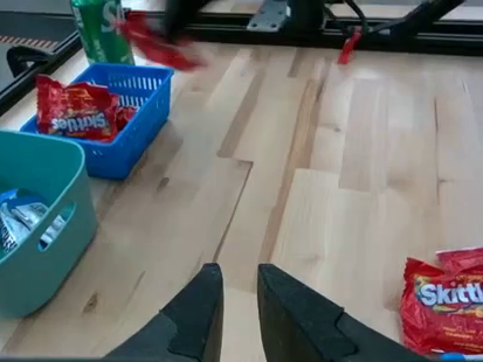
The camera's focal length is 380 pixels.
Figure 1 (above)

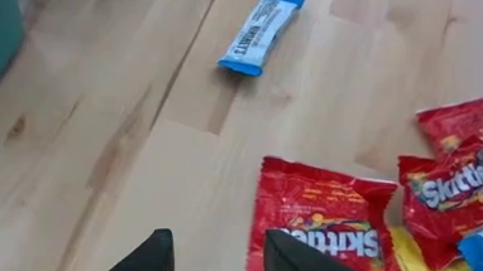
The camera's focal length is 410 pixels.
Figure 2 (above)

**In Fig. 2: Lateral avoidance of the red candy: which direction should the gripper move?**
left

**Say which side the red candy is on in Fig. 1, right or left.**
right

